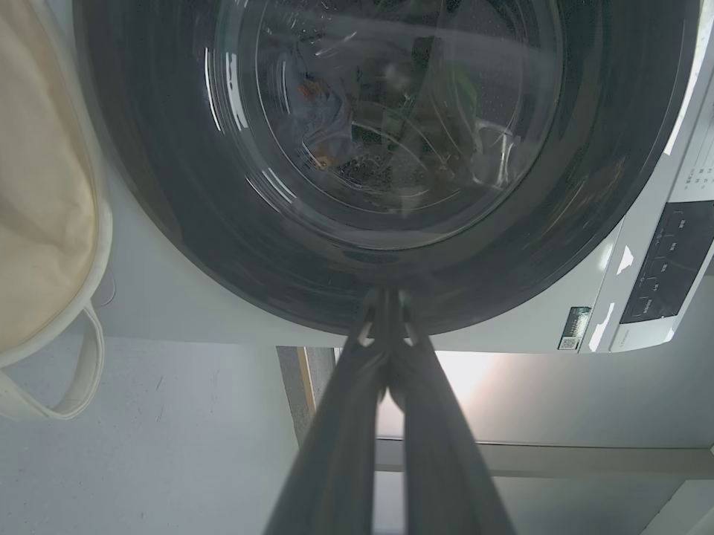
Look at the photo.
Need depth of the surface at (89, 255) from the camera. Roughly is fine. ~0.37 m
At what distance from the camera does the surface at (96, 205) appear? Roughly is fine. ~0.38 m
What depth would a depth sensor at the camera report for the surface at (113, 44)? Roughly is fine. ~0.31 m
Estimate, in the real 3D scene, the distance from the surface at (88, 505) to the surface at (200, 54). Roughly is fine. ~0.74 m
Give the 3D distance separating the surface at (96, 205) and the surface at (16, 216). Roughly is fine. ~0.08 m
What's the straight distance from the surface at (89, 255) over to the surface at (113, 44)? Roughly is fine. ~0.19 m
From the camera, how far is the surface at (88, 505)? Roughly is fine. ~0.65 m
